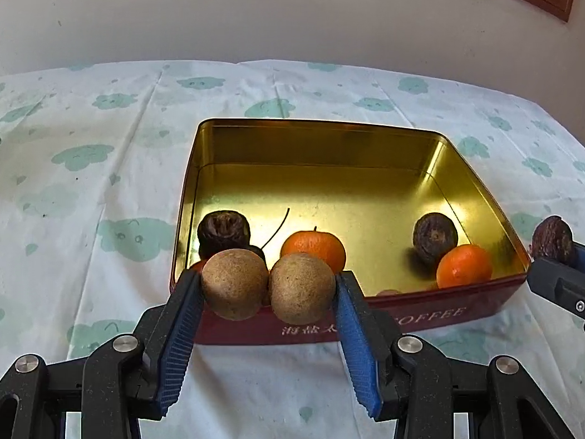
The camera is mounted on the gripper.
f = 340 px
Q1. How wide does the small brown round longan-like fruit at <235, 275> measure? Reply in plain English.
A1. My estimate is 2.2 centimetres.

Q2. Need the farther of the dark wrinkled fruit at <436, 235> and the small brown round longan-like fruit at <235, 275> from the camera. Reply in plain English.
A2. It's the dark wrinkled fruit.

